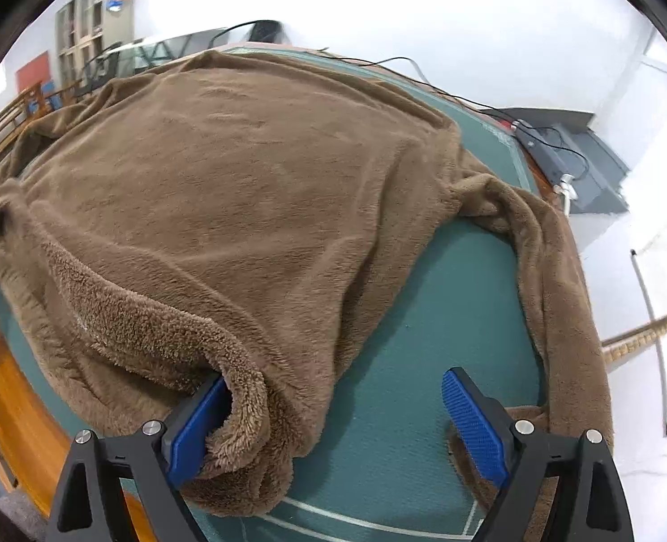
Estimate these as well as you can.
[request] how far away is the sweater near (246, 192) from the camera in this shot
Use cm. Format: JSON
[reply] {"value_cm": 17.6}
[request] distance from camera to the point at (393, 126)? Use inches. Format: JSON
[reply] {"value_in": 11.6}
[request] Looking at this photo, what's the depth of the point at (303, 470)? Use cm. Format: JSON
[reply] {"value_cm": 10.0}
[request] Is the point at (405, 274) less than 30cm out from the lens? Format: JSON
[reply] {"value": true}
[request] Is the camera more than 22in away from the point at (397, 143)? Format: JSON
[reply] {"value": false}
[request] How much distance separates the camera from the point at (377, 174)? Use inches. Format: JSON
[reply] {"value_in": 8.5}
